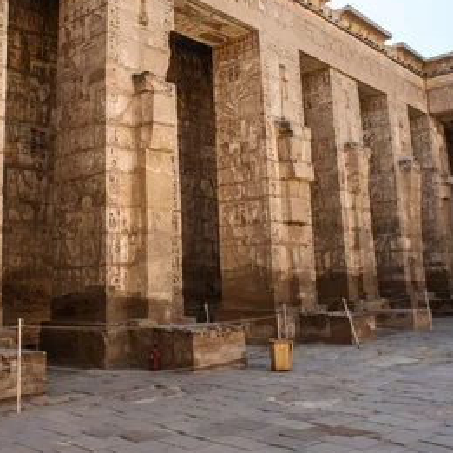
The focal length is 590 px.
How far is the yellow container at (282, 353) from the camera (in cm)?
653.5
